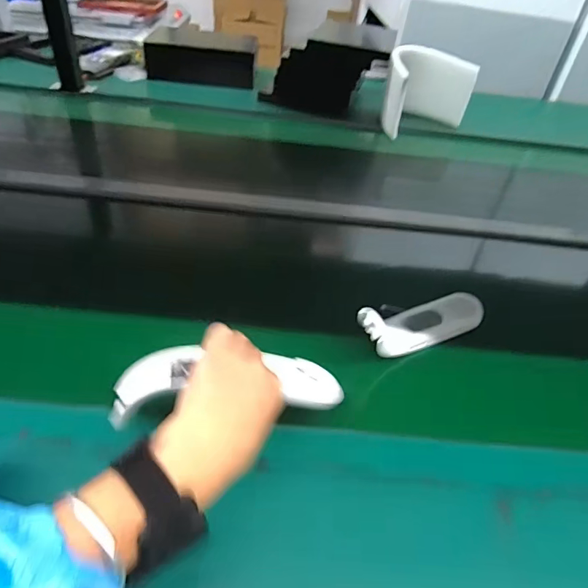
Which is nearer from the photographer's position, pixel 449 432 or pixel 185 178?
pixel 449 432

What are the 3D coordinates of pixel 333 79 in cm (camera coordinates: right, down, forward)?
(9.1, -49.0, 102.6)

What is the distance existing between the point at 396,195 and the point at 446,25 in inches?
29.09

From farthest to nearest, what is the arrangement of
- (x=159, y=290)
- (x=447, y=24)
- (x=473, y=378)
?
1. (x=447, y=24)
2. (x=159, y=290)
3. (x=473, y=378)

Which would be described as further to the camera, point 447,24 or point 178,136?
point 447,24

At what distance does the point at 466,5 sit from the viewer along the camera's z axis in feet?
4.53

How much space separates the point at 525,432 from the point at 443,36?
126.8cm

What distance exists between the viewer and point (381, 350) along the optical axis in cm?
48.0

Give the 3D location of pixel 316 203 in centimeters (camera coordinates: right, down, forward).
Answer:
(6.1, -25.0, 123.2)

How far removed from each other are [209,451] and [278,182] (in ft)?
3.42

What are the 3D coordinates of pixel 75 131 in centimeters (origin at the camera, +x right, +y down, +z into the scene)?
(-53.7, -39.9, 110.0)

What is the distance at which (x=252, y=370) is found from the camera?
31.8 centimetres

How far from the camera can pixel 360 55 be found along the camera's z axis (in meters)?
0.97

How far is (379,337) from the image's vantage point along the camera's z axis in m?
0.46

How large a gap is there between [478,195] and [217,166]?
33.26 inches

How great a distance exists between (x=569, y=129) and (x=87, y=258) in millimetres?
1494

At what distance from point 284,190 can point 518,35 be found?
833 mm

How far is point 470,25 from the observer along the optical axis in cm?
140.8

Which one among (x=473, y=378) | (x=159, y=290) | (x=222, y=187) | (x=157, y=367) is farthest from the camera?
(x=222, y=187)

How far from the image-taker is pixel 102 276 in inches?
41.39

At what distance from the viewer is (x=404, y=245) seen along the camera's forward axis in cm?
147.3

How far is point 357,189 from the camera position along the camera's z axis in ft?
3.74

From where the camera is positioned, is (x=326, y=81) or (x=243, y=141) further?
(x=243, y=141)
